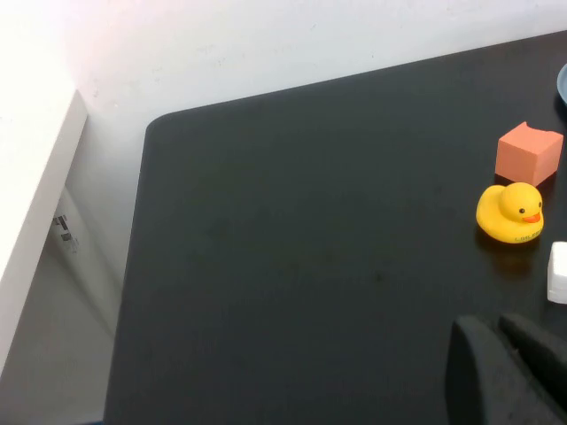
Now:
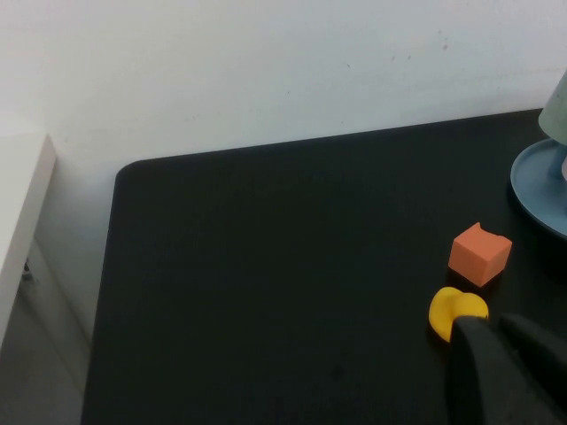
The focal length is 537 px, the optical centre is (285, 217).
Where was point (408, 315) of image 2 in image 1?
[454, 220]
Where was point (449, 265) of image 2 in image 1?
[496, 171]
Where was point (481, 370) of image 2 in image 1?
on the gripper
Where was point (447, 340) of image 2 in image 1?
[497, 238]
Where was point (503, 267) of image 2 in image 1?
[556, 167]
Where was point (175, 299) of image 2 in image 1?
[208, 225]
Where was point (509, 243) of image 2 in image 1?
[561, 136]
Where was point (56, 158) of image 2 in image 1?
[87, 116]
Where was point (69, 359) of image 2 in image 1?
[114, 330]
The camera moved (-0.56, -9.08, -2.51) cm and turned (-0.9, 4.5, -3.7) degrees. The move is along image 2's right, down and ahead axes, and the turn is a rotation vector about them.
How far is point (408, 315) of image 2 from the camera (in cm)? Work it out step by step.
In image 1: (454, 220)
Lens distortion: small
Without the rotation = (454, 220) rotated by (0.9, -4.5, 3.7) degrees = (408, 221)
Parallax in y = 221 - 315 = -94 px
Pixels from centre = 221 - 217 = 4 px
Depth = (focal length * move down - pixels from centre * move ahead) / parallax = (537 * (-9.08) - 4 * (-2.51)) / (-94) = (-4875.96 - (-10.04)) / (-94) = -4865.92 / (-94) = 51.8 cm
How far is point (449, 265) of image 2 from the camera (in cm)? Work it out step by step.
In image 1: (496, 171)
Lens distortion: small
Without the rotation = (496, 171) rotated by (0.9, -4.5, 3.7) degrees = (452, 176)
Parallax in y = 176 - 265 = -89 px
Pixels from centre = 176 - 217 = -41 px
Depth = (focal length * move down - pixels from centre * move ahead) / parallax = (537 * (-9.08) - (-41) * (-2.51)) / (-89) = (-4875.96 - 102.91) / (-89) = -4978.87 / (-89) = 55.9 cm
